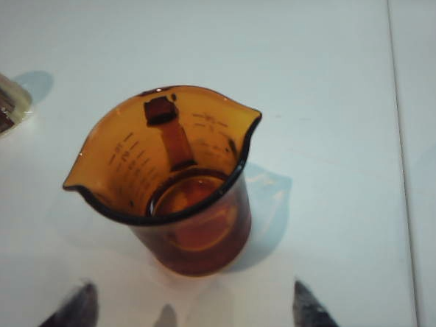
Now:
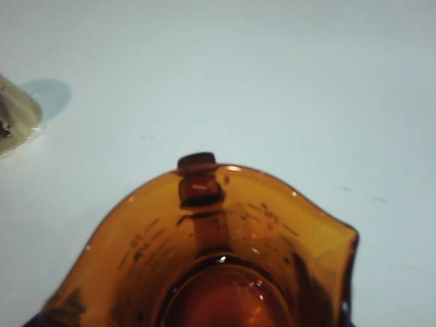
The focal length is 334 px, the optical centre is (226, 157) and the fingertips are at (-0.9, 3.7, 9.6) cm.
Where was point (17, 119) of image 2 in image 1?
[11, 104]
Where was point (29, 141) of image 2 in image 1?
[24, 121]
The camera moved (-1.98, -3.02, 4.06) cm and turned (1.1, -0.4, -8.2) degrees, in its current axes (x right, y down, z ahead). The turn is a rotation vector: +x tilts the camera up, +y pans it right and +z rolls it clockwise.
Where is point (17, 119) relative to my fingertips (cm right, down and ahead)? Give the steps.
In image 1: (11, 104)
Lens distortion: small
Without the rotation = (11, 104) rotated by (-1.1, 0.4, 8.2) degrees = (24, 81)
Disparity in y = 81 - 119 = -38 px
Pixels from centre = 81 - 157 = -76 px
Depth = (focal length * move down - pixels from centre * move ahead) / disparity = (334 * (-3.02) - (-76) * 4.06) / (-38) = (-1008.68 - (-308.56)) / (-38) = -700.12 / (-38) = 18.4 cm
Right of the camera = (x - centre x) * depth / focal length = (17 - 226) * 18.4 / 334 = -11.5 cm
Down from the camera = (y - centre y) * depth / focal length = (119 - 157) * 18.4 / 334 = -2.1 cm
From the fingertips = (right, down, depth) - fingertips = (-11.5, -2.1, 18.4) - (-0.9, 3.7, 9.6) = (-10.6, -5.8, 8.8) cm
Would closing now pinch that exact spot? no
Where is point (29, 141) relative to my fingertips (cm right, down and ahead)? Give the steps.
In image 1: (24, 121)
Lens distortion: small
Without the rotation = (24, 121) rotated by (-1.1, 0.4, 8.2) degrees = (34, 100)
Disparity in y = 100 - 141 = -41 px
Pixels from centre = 100 - 157 = -57 px
Depth = (focal length * move down - pixels from centre * move ahead) / disparity = (334 * (-3.02) - (-57) * 4.06) / (-41) = (-1008.68 - (-231.42)) / (-41) = -777.26 / (-41) = 19.0 cm
Right of the camera = (x - centre x) * depth / focal length = (29 - 226) * 19.0 / 334 = -11.2 cm
Down from the camera = (y - centre y) * depth / focal length = (141 - 157) * 19.0 / 334 = -0.9 cm
From the fingertips = (right, down, depth) - fingertips = (-11.2, -0.9, 19.0) - (-0.9, 3.7, 9.6) = (-10.3, -4.6, 9.4) cm
Would closing now pinch that exact spot? no
